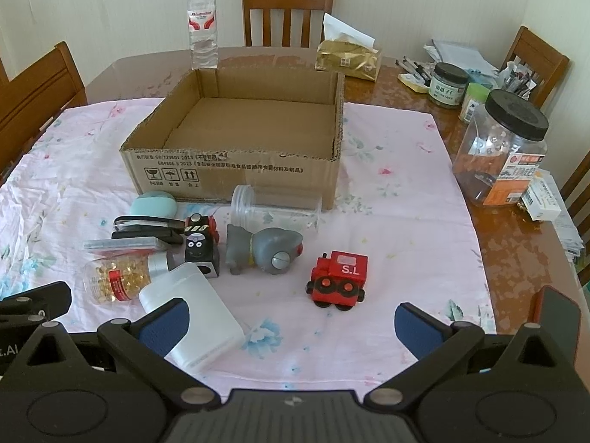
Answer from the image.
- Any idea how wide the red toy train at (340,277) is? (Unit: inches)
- Best guess: 2.0in.
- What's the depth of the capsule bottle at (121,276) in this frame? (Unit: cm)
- Depth: 26.3cm.
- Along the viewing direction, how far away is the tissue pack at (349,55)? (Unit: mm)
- I'd estimate 576mm.
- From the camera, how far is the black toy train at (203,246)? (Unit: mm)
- Approximately 282mm.
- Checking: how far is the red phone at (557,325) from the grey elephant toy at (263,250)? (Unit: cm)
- It comes to 34.3cm.
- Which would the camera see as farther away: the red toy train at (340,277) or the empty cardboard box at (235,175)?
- The empty cardboard box is further away.
